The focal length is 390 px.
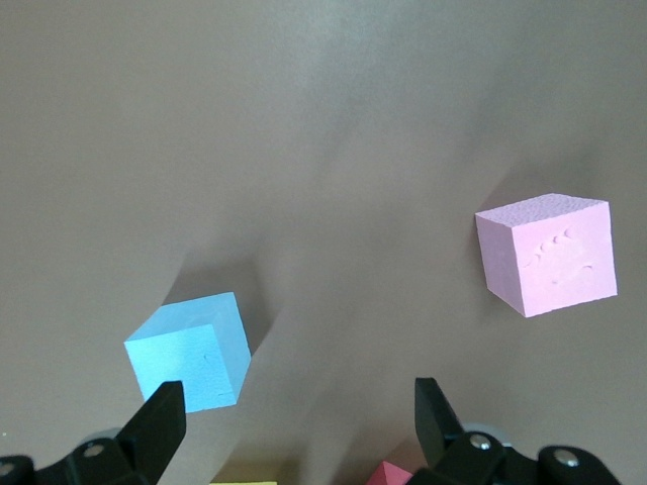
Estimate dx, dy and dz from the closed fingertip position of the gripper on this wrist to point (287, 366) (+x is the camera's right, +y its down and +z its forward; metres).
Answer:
(-0.020, 0.040, 0.155)

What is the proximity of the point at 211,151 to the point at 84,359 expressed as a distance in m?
0.201

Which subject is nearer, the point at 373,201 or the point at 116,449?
the point at 116,449

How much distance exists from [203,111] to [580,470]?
277mm

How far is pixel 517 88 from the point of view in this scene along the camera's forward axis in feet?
0.901

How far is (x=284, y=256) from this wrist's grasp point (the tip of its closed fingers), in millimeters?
146

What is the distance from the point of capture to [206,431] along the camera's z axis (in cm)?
33.1

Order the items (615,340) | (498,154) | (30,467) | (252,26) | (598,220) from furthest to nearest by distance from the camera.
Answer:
(615,340) > (498,154) > (252,26) > (598,220) > (30,467)

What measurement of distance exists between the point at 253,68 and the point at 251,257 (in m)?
0.135

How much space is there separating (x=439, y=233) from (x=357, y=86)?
12.3 cm

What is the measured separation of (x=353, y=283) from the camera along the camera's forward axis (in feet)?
0.999

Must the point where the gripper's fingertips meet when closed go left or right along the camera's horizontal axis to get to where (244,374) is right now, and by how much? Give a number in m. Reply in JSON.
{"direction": "left", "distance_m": 0.050}

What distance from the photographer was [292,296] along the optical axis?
306 millimetres

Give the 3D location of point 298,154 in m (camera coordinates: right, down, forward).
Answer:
(-0.020, -0.065, 0.283)

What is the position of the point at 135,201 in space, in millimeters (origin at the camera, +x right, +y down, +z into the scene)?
(-141, -32, 289)

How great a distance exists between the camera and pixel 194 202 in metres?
0.289

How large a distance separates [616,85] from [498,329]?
19.8 centimetres

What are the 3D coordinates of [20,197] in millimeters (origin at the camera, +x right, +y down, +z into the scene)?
(-226, -35, 287)

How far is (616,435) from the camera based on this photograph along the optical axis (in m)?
0.340

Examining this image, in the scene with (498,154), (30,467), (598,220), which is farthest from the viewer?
(498,154)

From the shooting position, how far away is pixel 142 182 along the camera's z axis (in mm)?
286

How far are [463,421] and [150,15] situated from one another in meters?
0.394

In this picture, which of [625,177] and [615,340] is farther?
[615,340]

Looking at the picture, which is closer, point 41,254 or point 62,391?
point 41,254

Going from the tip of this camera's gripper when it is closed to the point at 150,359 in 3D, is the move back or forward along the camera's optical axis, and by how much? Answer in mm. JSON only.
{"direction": "forward", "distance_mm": 88}

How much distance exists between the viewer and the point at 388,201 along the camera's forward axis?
0.291 m

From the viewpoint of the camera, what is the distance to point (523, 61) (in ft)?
0.888
